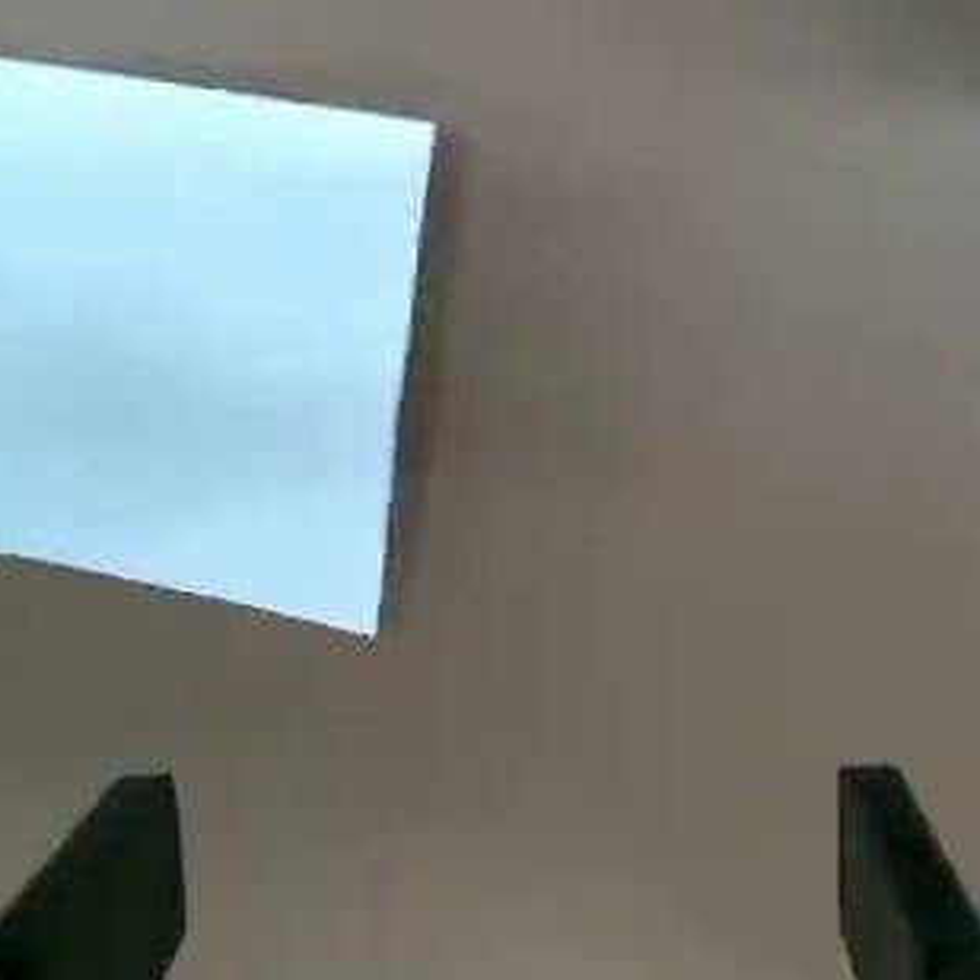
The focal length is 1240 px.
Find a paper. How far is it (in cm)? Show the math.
Position in the image: (68, 316)
Opposite edges: (24, 553), (94, 75)
Span in the image = sqrt((94 - 24)**2 + (553 - 75)**2) = 483 px
Actual span ~ 20.3 cm
Distance from the camera = focal length * actual span / span in the image = 1240 * 20.3 / 483 = 52.1 cm
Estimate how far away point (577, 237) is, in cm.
47.7
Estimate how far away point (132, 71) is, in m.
0.481
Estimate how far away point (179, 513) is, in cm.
51.1
